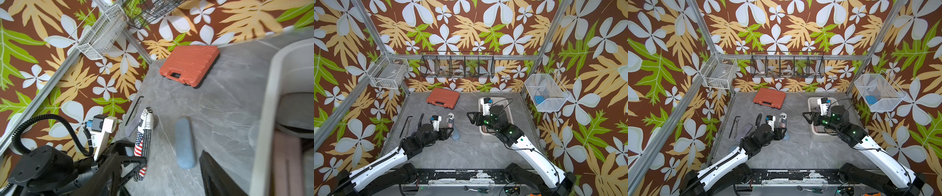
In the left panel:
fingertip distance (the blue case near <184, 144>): 310 millimetres.
